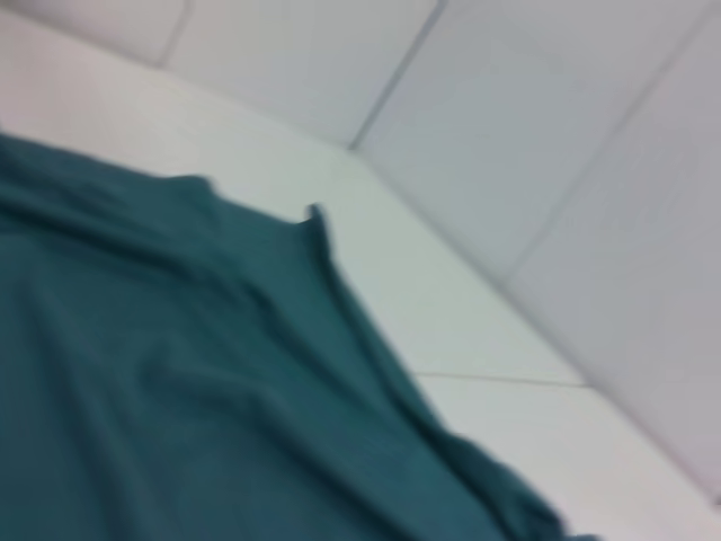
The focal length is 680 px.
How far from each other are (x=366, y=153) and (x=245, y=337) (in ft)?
2.59

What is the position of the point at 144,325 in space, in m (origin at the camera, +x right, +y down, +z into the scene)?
(-0.126, 0.030, 0.417)

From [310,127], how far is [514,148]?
1.120 feet

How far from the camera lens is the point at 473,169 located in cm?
104.5

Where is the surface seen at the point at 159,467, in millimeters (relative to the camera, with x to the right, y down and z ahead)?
(-92, 91, 329)

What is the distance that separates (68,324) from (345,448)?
6.94 inches

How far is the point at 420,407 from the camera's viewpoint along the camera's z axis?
0.52 m

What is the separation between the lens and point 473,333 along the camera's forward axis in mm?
768

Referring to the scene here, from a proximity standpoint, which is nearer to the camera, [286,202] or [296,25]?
[286,202]

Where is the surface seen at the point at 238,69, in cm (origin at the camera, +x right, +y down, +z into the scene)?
(-16.6, -29.9, 100.1)

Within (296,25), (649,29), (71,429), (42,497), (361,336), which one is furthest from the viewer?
(296,25)

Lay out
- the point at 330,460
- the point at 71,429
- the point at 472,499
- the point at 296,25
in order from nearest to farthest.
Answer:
the point at 71,429, the point at 330,460, the point at 472,499, the point at 296,25

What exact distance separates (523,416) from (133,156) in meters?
0.44

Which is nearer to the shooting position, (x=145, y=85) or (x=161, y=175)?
(x=161, y=175)

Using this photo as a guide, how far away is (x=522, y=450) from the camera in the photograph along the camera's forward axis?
1.912ft

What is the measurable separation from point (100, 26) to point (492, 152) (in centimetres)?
56.1

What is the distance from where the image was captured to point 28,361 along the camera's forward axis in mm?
341

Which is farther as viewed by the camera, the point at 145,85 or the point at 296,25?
the point at 296,25

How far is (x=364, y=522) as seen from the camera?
37.8cm

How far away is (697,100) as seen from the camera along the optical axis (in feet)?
2.72

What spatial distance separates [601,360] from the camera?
867mm

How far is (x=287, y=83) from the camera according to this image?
3.487ft

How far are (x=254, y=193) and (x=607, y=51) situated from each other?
1.705 ft
